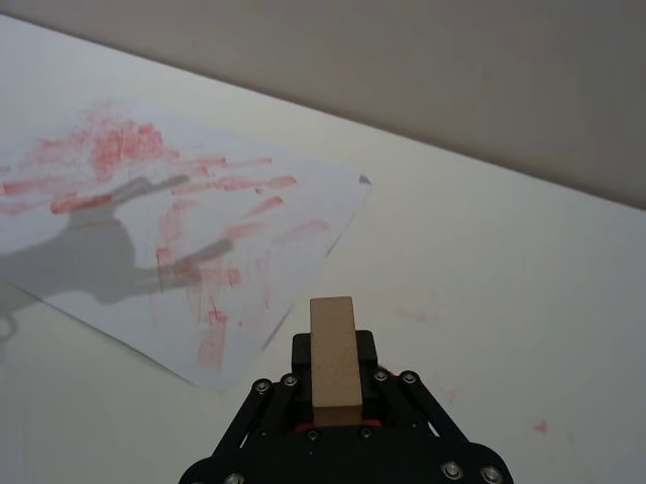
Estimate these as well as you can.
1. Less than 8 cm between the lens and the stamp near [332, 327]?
No.
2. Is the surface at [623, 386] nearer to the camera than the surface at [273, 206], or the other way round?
The surface at [623, 386].
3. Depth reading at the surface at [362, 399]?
About 14.0 cm.
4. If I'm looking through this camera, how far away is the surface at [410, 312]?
About 24.8 cm.
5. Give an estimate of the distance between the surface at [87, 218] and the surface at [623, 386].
About 35.9 cm.
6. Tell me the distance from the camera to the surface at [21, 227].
About 28.0 cm.
